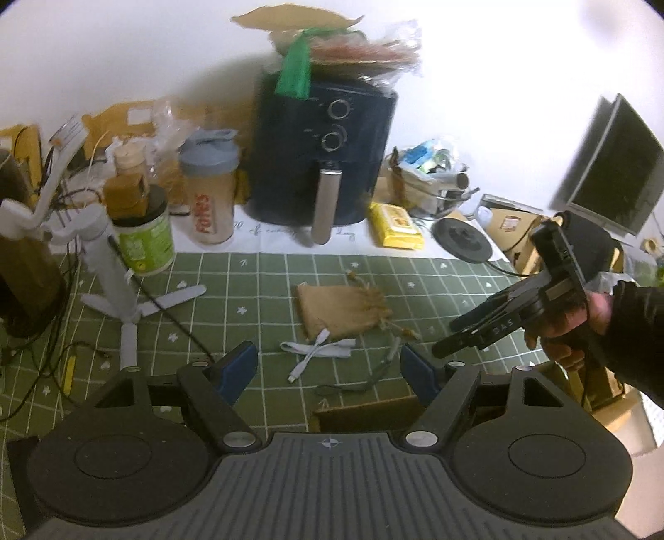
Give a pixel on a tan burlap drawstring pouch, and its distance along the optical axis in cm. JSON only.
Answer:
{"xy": [338, 310], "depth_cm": 46.1}

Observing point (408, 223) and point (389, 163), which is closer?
point (408, 223)

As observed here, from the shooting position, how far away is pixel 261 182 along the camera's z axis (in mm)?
524

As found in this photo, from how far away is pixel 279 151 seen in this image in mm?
474

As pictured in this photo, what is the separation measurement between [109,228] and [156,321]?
0.17 meters

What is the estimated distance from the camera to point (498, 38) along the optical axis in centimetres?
60.4

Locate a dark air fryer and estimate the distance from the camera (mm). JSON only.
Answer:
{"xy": [324, 153], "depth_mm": 475}

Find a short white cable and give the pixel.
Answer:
(317, 353)

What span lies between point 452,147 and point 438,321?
493mm

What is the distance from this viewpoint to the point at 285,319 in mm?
442

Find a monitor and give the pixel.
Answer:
(613, 165)

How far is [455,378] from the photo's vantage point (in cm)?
8.7

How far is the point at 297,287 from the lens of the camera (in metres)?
0.48

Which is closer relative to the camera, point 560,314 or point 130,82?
point 560,314

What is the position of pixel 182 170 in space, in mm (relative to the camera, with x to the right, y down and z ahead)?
(-213, -155, 394)

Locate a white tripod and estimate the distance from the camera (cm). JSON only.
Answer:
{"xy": [120, 283], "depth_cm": 30.3}

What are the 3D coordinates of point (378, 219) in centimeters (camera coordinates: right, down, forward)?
(10.1, -11.9, 62.0)

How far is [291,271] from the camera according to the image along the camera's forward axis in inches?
20.17

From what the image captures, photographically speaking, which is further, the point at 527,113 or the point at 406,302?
the point at 527,113

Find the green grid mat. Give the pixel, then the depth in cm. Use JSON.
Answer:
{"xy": [248, 290], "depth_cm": 46.6}

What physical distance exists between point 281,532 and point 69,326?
493 millimetres

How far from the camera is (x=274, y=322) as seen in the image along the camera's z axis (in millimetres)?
434

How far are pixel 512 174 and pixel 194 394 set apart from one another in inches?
48.57
